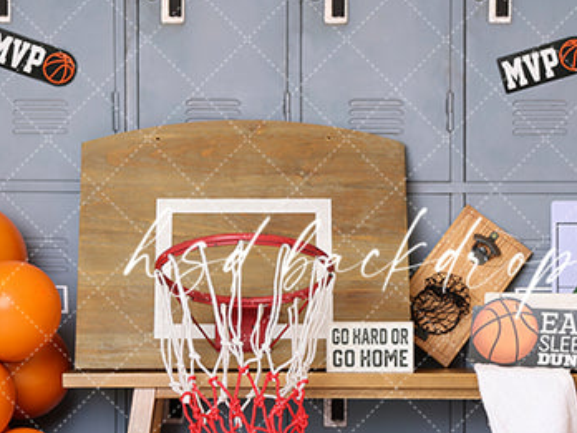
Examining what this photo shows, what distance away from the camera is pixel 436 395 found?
2711mm

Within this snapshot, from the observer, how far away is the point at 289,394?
8.68 feet

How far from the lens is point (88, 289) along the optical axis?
9.83 ft

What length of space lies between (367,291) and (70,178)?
3.20ft

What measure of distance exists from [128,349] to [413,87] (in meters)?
1.15

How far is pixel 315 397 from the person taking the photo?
274cm

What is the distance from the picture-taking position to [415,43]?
309 cm

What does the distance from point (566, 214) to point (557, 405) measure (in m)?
0.67

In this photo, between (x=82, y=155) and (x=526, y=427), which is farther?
(x=82, y=155)

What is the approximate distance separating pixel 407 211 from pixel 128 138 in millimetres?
858

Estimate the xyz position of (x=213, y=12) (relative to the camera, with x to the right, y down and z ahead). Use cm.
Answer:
(-23, -62, 315)

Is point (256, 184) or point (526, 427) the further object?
point (256, 184)

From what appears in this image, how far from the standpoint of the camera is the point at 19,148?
3195 millimetres

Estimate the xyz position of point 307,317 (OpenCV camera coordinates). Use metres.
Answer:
(0.05, 0.27, 2.69)

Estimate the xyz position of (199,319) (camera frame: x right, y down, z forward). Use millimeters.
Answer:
(-250, 292, 2907)

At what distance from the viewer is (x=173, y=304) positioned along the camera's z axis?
9.68 feet

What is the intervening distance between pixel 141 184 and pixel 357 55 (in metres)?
0.75

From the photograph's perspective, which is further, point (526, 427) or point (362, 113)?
point (362, 113)

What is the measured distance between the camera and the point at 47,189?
318cm

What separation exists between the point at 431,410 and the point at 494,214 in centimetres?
62

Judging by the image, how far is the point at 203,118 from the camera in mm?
3147
